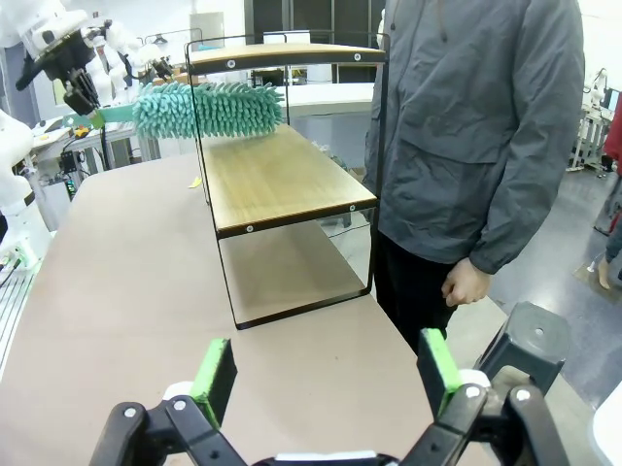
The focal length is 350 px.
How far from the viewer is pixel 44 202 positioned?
6.497ft

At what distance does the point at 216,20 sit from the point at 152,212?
6.009 meters

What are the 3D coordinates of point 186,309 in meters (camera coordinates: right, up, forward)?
(-0.189, -0.103, 0.500)

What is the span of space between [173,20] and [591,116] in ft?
20.413

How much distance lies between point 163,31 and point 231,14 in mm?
1375

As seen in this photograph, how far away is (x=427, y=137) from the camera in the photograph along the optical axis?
561 mm

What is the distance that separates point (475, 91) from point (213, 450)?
0.559 m

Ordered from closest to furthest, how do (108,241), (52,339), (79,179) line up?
(52,339) → (108,241) → (79,179)

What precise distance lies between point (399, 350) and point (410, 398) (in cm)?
7.3

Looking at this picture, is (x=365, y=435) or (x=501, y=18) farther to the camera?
(x=501, y=18)

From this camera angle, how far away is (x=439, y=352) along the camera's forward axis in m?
0.115

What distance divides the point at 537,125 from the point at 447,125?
15.5 cm

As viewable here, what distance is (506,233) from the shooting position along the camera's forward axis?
0.507 meters

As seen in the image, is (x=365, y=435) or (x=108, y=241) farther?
(x=108, y=241)

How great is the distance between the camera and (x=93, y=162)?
230.4cm

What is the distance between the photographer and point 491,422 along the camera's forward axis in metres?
0.085

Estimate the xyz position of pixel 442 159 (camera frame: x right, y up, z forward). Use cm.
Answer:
(22.7, 14.0, 56.5)

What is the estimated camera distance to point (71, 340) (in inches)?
17.05

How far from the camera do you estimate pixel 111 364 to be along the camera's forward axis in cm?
40.5

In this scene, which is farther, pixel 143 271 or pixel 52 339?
pixel 143 271

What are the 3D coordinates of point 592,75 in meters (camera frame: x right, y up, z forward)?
(3.160, 1.864, 2.677)

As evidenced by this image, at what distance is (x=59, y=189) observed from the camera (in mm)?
2027

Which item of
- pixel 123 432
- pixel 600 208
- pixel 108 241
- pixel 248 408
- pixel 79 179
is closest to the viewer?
pixel 123 432
